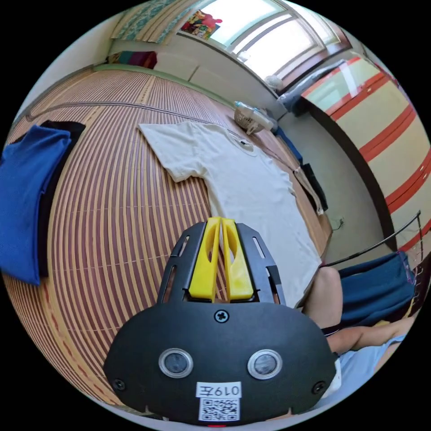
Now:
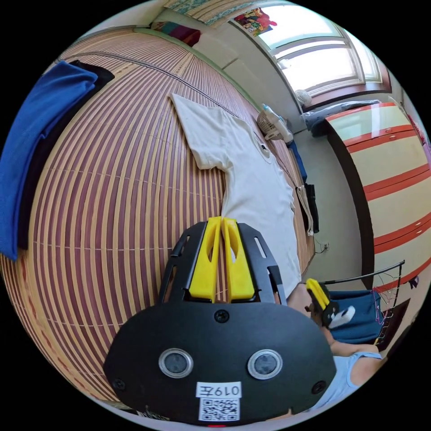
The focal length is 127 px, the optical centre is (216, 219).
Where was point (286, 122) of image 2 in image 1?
[266, 111]
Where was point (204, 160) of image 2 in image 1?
[177, 173]
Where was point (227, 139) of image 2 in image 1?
[200, 148]
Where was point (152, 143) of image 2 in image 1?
[128, 174]
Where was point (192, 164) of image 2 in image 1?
[168, 180]
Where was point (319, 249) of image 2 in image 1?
[336, 226]
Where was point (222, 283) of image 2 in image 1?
[220, 281]
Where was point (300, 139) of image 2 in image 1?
[285, 123]
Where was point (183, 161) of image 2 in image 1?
[159, 180]
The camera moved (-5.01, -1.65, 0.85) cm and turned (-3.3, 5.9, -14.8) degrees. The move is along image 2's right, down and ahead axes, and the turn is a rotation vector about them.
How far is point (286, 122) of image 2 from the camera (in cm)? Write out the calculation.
Match in image 1: (266, 111)
Lens distortion: too large to triangulate
Estimated depth ≈ 129.3 cm
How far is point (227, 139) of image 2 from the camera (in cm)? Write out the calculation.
Match in image 1: (200, 148)
Lens distortion: too large to triangulate
Estimated depth ≈ 28.4 cm
